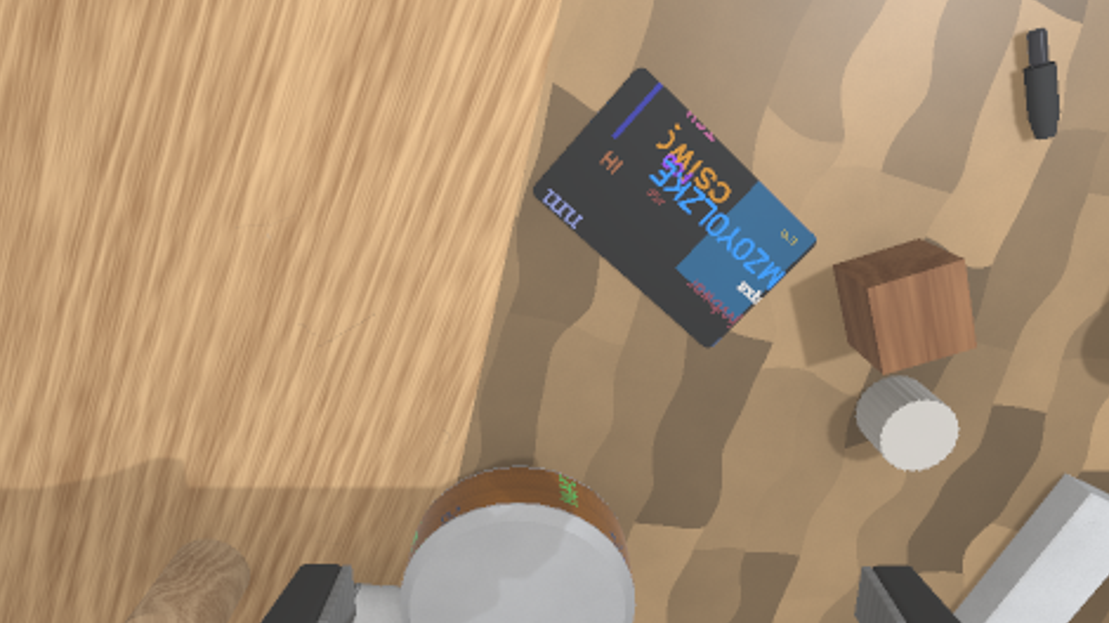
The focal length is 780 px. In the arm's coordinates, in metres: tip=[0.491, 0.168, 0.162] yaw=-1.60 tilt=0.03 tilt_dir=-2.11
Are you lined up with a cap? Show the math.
Cap: pixel (907, 423)
Where the gripper would land: (577, 361)
Error right in the picture ≈ 0.113 m
Error up in the picture ≈ -0.015 m
Picture right, in the arm's axes = (cos(yaw), sin(yaw)) = (cos(-1.60), sin(-1.60)) = (-0.029, -1.000)
Picture up, in the arm's axes = (-sin(yaw), cos(yaw)) = (1.000, -0.029)
Move = error right × picture right + error up × picture up = 0.113 × (-0.029, -1.000) + (-0.015) × (1.000, -0.029) = (-0.018, -0.113) m
Target = tip + move = (0.491, 0.168) + (-0.018, -0.113) = (0.473, 0.055) m
Length of the move = √((-0.018)² + (-0.113)²) = 0.114 m
Lined up (within 0.02 m)? 0.114 ≥ 0.02, so no
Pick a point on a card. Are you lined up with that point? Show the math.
Card: pixel (673, 211)
Where the gripper would land: (577, 361)
Error right in the picture ≈ 0.031 m
Error up in the picture ≈ 0.055 m
Picture right, in the arm's axes = (cos(yaw), sin(yaw)) = (cos(-1.60), sin(-1.60)) = (-0.029, -1.000)
Picture up, in the arm's axes = (-sin(yaw), cos(yaw)) = (1.000, -0.029)
Move = error right × picture right + error up × picture up = 0.031 × (-0.029, -1.000) + 0.055 × (1.000, -0.029) = (0.054, -0.033) m
Target = tip + move = (0.491, 0.168) + (0.054, -0.033) = (0.545, 0.135) m
Length of the move = √(0.054² + (-0.033)²) = 0.063 m
Lined up (within 0.02 m)? 0.063 ≥ 0.02, so no
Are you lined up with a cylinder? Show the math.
Cylinder: pixel (182, 612)
Where the gripper would land: (577, 361)
Error right in the picture ≈ -0.137 m
Error up in the picture ≈ -0.076 m
Picture right, in the arm's axes = (cos(yaw), sin(yaw)) = (cos(-1.60), sin(-1.60)) = (-0.029, -1.000)
Picture up, in the arm's axes = (-sin(yaw), cos(yaw)) = (1.000, -0.029)
Move = error right × picture right + error up × picture up = -0.137 × (-0.029, -1.000) + (-0.076) × (1.000, -0.029) = (-0.072, 0.139) m
Target = tip + move = (0.491, 0.168) + (-0.072, 0.139) = (0.419, 0.307) m
Length of the move = √((-0.072)² + 0.139²) = 0.157 m
Lined up (within 0.02 m)? 0.157 ≥ 0.02, so no
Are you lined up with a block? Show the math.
Block: pixel (907, 305)
Where the gripper would land: (577, 361)
Error right in the picture ≈ 0.102 m
Error up in the picture ≈ 0.031 m
Picture right, in the arm's axes = (cos(yaw), sin(yaw)) = (cos(-1.60), sin(-1.60)) = (-0.029, -1.000)
Picture up, in the arm's axes = (-sin(yaw), cos(yaw)) = (1.000, -0.029)
Move = error right × picture right + error up × picture up = 0.102 × (-0.029, -1.000) + 0.031 × (1.000, -0.029) = (0.028, -0.103) m
Target = tip + move = (0.491, 0.168) + (0.028, -0.103) = (0.519, 0.065) m
Length of the move = √(0.028² + (-0.103)²) = 0.107 m
Lined up (within 0.02 m)? 0.107 ≥ 0.02, so no
